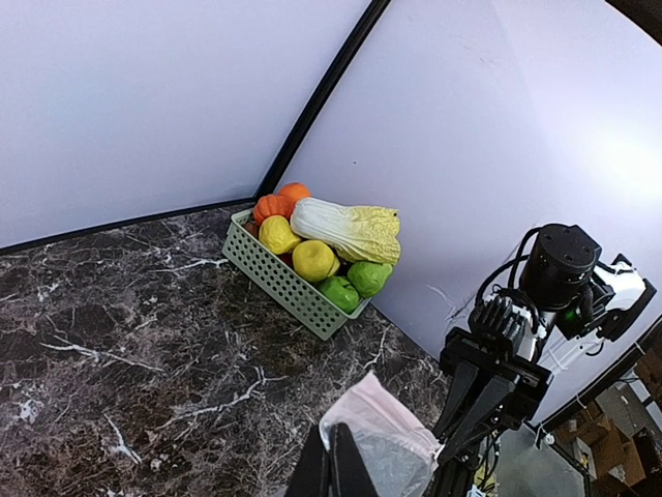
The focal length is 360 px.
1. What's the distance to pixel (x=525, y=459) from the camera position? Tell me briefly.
The depth of pixel (x=525, y=459) is 64.3 centimetres.
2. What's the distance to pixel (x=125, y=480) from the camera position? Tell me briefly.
The depth of pixel (x=125, y=480) is 28.3 centimetres.
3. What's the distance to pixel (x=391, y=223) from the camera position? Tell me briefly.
The depth of pixel (x=391, y=223) is 63.2 centimetres.
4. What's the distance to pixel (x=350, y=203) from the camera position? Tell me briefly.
The depth of pixel (x=350, y=203) is 89.0 centimetres.
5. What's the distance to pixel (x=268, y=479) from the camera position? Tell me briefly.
The depth of pixel (x=268, y=479) is 37.7 centimetres.
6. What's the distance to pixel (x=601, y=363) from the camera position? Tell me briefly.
The depth of pixel (x=601, y=363) is 65.3 centimetres.
